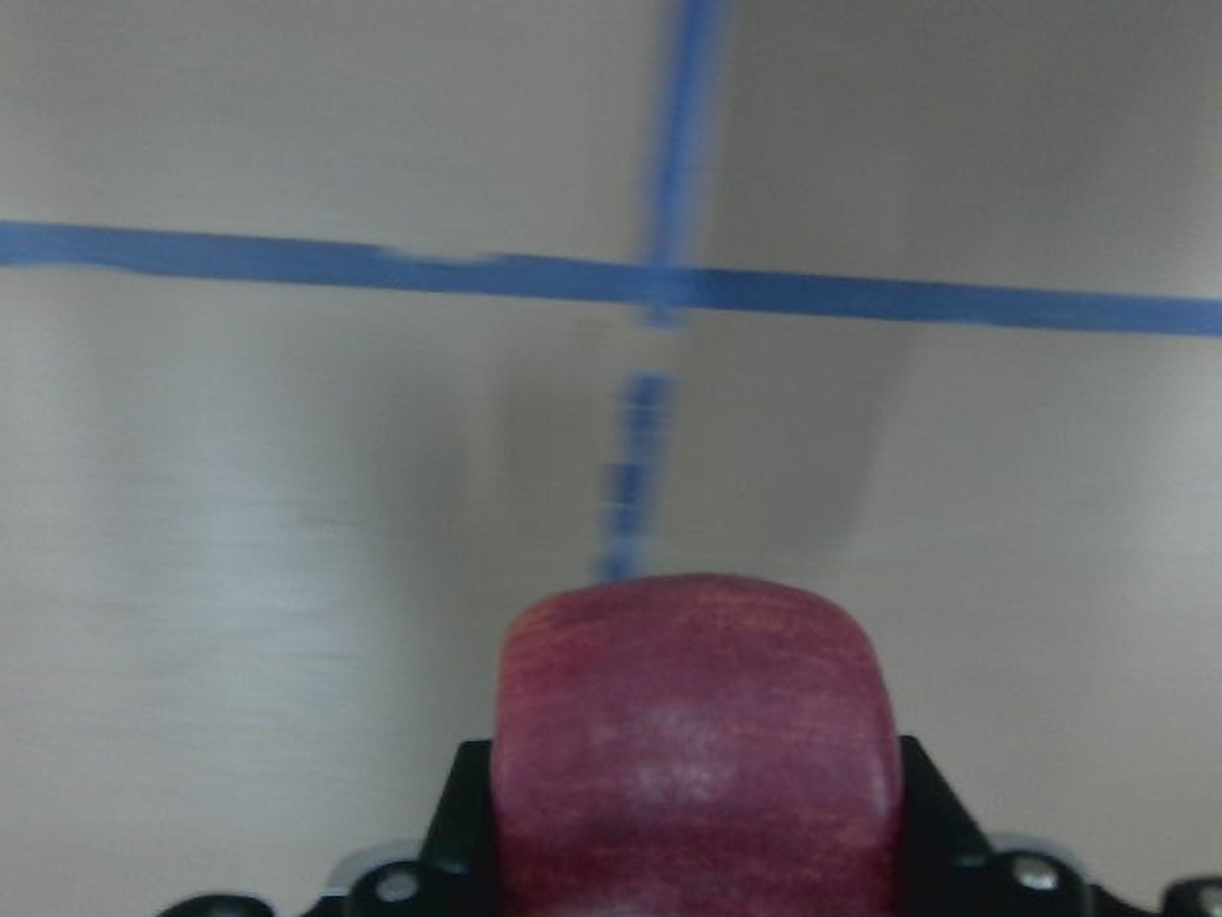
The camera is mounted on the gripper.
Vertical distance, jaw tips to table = 0.08m
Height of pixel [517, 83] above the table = 0.00m
